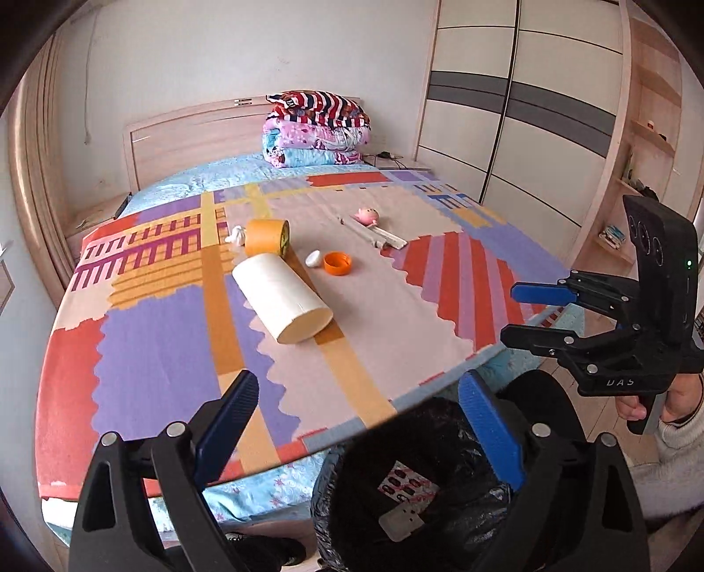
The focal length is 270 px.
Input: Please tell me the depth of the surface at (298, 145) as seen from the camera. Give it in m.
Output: 1.407
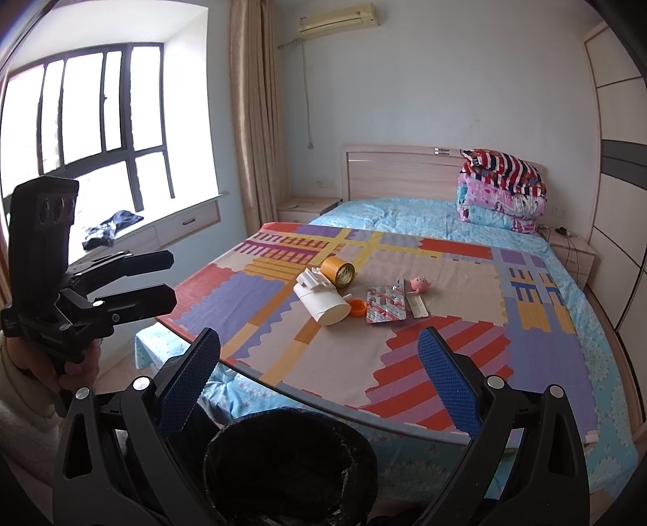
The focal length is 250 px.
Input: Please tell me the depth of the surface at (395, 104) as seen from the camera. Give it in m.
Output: 1.697
